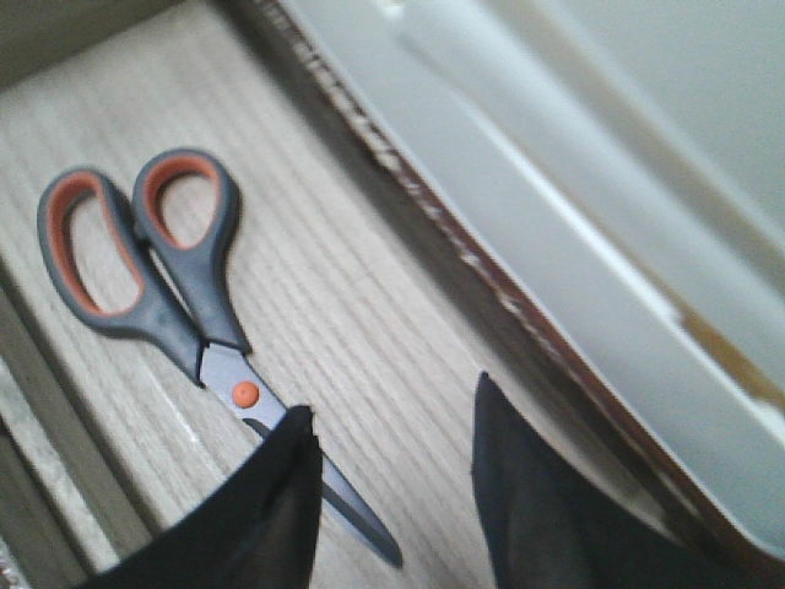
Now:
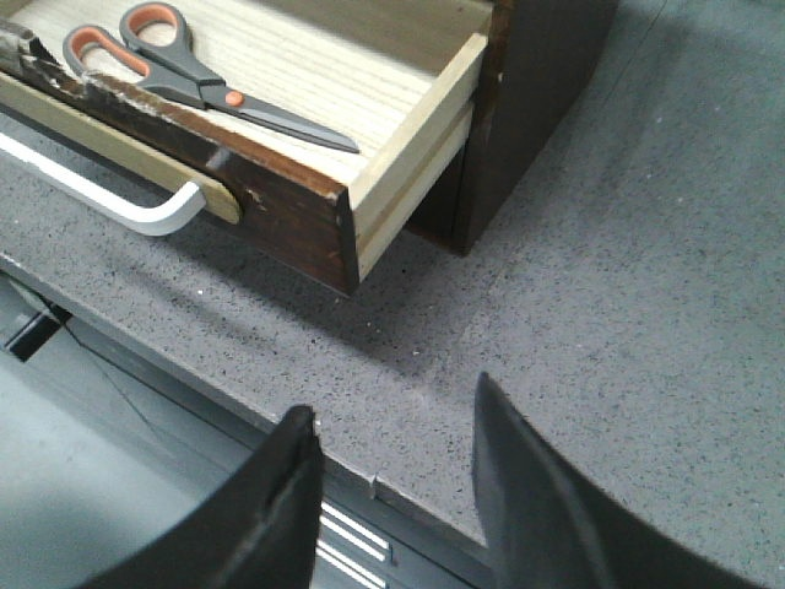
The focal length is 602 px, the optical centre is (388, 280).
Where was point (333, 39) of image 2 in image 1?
[437, 300]
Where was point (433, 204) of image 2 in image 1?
hidden
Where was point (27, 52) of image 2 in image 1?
out of view
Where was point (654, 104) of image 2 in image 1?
out of view
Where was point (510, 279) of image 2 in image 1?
out of view
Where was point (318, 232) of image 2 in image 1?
out of view
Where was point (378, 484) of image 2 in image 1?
out of view
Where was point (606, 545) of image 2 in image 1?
on the gripper
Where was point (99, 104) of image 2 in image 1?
out of view
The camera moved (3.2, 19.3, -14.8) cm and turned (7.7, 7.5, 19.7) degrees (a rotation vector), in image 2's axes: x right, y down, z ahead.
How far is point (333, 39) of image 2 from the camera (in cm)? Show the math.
In image 1: (437, 300)
Lens distortion: small
Without the rotation = (437, 300) rotated by (-7.7, -7.5, -19.7) degrees = (377, 376)
Shift in y = 376 − 39 = 337 px
Pixels from centre = 376 − 280 = 96 px
Depth = (focal length × move down − pixels from centre × move ahead) ÷ shift = (602 × 19.3 − 96 × (-14.8)) ÷ 337 = (11618.6 − (-1420.8)) ÷ 337 = 13039.4 ÷ 337 = 38.7 cm
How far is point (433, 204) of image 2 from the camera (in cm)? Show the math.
In image 1: hidden, so can't triangulate
Depth ≈ 41.5 cm
